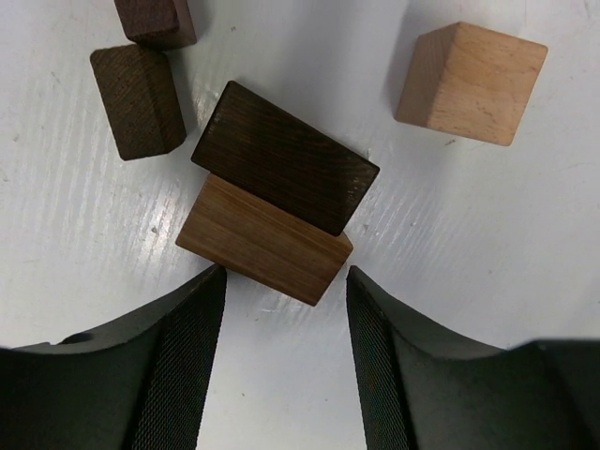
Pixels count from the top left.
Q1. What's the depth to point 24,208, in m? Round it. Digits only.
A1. 0.13

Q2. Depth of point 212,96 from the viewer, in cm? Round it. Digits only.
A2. 13

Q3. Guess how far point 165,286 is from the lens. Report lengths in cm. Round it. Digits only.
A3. 15

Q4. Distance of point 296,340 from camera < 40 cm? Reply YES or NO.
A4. YES.

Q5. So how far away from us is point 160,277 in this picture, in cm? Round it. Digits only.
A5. 15

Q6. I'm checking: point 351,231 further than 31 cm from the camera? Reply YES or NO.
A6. NO.

